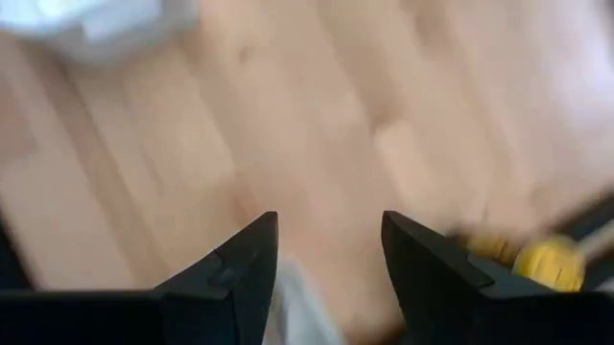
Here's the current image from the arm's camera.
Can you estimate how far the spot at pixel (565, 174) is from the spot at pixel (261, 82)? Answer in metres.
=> about 0.360 m
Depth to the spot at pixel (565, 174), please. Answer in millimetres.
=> about 358 mm
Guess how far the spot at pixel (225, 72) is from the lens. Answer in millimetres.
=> about 297 mm
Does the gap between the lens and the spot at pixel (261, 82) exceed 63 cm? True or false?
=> false
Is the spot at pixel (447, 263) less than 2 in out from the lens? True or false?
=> false
